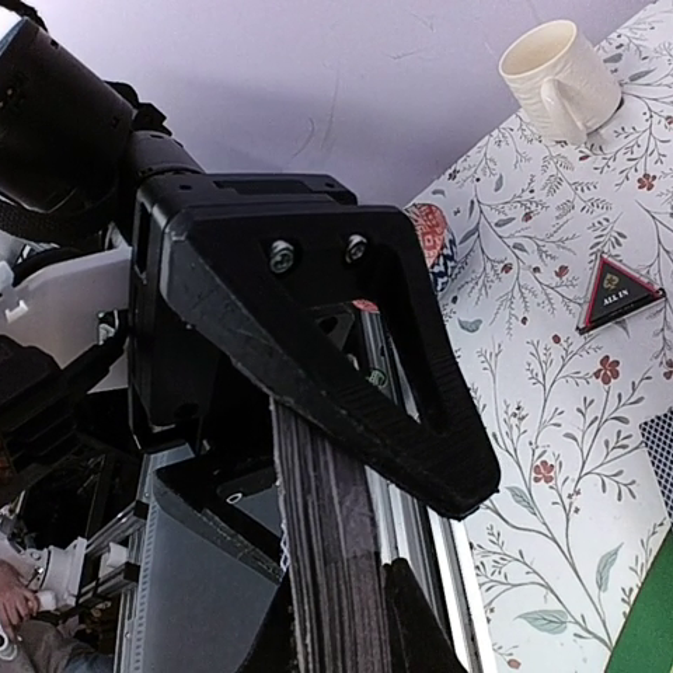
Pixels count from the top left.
fingertip approach offset of the black triangular marker - 20.8cm
fingertip closer (the cream mug or the floral cloth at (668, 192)) - the floral cloth
the black triangular marker left-right relation to gripper - right
